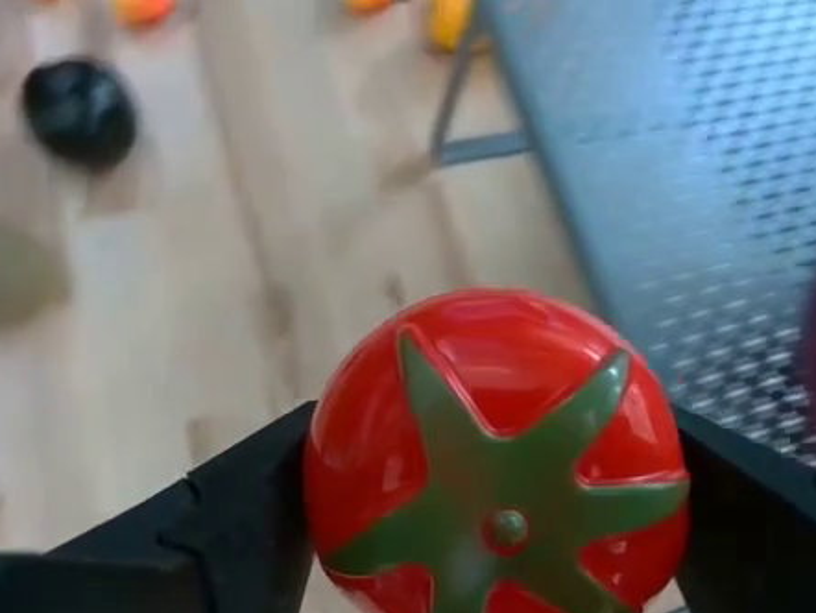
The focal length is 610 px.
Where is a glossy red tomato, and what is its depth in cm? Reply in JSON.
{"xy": [497, 477], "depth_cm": 7.4}
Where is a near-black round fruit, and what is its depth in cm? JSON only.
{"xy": [78, 104], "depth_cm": 31.2}
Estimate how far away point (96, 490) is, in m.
0.295
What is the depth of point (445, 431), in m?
0.074
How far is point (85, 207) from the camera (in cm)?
34.0
